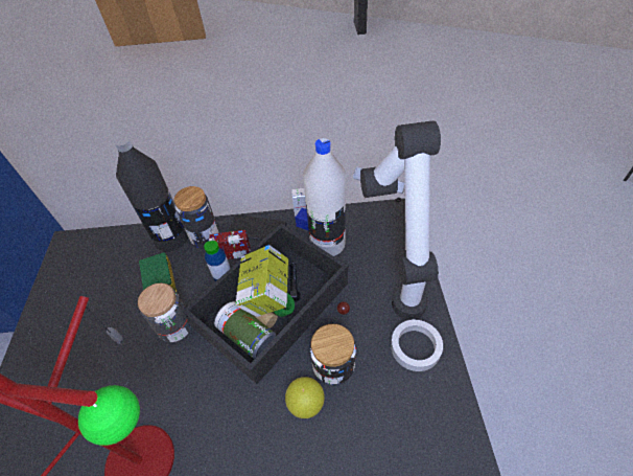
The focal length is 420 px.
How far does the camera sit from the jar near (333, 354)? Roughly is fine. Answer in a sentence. The jar near (333, 354) appears at a camera distance of 0.76 m.
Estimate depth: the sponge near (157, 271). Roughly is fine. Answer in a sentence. In this image, the depth of the sponge near (157, 271) is roughly 0.97 m.
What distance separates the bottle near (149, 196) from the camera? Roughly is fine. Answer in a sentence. The image puts the bottle near (149, 196) at a depth of 0.91 m.
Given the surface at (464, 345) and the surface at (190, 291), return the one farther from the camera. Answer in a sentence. Comparing the surface at (190, 291) and the surface at (464, 345), the more distant object is the surface at (464, 345).
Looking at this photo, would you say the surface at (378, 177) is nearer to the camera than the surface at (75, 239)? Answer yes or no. Yes.
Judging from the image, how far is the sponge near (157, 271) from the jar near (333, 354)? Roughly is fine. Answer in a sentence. Measured in 3D, the distance from the sponge near (157, 271) to the jar near (333, 354) is 0.47 m.
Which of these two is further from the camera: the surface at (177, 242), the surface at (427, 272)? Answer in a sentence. Given the surface at (177, 242) and the surface at (427, 272), the farther one from the lens is the surface at (177, 242).
